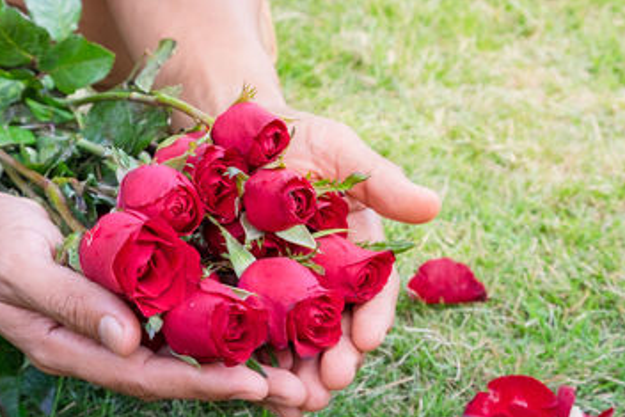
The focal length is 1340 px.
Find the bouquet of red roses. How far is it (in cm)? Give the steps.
Location: (233, 245)
Edge pixels: (102, 217), (382, 284)
Apparent size = √((382 − 102)² + (284 − 217)²) = 288 px
Real size ≈ 11.9 cm
Depth = focal length × real size / apparent size = 1340 × 11.9 / 288 = 55.4 cm
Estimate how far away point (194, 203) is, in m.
0.540
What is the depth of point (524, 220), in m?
0.801
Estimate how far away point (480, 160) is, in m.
0.859
